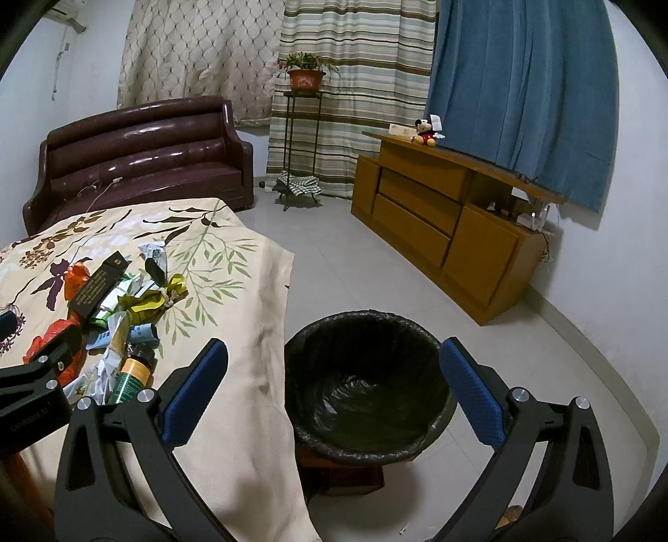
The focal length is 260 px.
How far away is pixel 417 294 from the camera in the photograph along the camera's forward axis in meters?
1.27

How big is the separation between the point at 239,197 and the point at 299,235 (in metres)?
0.62

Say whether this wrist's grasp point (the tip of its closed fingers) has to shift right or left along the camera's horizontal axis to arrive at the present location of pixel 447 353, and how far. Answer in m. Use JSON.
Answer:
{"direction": "right", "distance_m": 0.046}

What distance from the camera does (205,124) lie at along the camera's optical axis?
1802mm

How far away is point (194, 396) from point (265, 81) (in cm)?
261.5

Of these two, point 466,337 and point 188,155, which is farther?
point 188,155

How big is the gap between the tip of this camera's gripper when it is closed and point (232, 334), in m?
0.12

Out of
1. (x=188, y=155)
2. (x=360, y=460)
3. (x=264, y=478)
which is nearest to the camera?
(x=264, y=478)

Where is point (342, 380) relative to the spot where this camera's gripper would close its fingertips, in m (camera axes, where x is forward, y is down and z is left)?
(0.300, 0.162, -0.014)

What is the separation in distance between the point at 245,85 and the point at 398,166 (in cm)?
170.1

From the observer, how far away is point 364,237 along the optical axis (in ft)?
5.69

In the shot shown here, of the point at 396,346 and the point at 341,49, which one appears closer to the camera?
the point at 396,346

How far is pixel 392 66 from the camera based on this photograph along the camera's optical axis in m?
1.58

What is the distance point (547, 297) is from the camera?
3.764ft

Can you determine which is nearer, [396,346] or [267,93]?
[396,346]

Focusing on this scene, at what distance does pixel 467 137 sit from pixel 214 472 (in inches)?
75.80

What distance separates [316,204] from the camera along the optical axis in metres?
2.17

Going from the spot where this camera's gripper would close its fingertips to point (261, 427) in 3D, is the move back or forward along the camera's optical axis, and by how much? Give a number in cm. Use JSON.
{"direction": "forward", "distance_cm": 3.1}

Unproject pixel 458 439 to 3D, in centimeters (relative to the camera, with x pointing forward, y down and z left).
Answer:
(61.4, 54.0, -39.4)

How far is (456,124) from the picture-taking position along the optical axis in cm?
145.2

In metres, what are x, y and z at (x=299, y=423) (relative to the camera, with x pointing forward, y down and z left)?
(0.270, 0.186, 0.042)

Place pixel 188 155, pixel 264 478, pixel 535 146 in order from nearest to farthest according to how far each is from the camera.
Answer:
1. pixel 264 478
2. pixel 535 146
3. pixel 188 155

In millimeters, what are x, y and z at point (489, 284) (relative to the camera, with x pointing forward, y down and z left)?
(1012, 67, -698)

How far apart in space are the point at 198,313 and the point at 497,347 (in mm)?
1202

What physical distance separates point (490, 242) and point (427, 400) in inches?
35.59

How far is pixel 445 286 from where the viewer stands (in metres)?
1.28

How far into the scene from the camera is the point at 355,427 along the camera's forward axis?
341 millimetres
